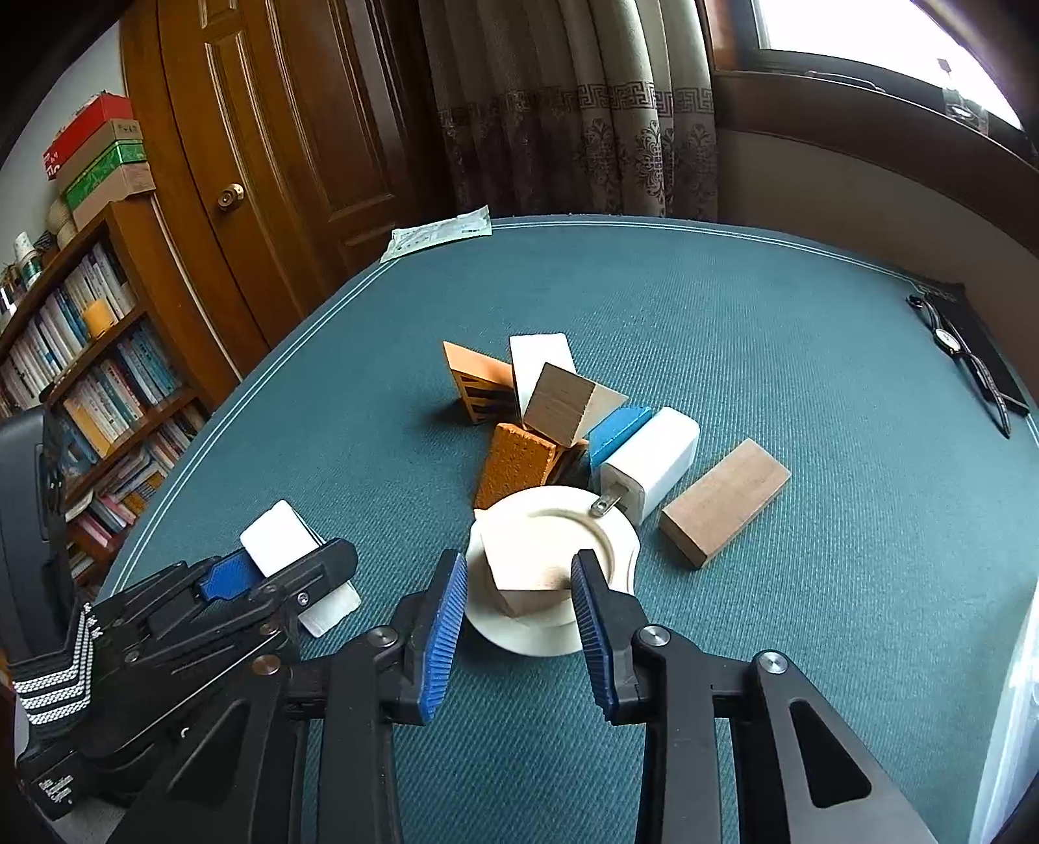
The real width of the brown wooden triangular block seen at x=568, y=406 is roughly 3 centimeters.
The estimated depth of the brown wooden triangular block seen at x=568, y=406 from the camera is 16 centimeters.
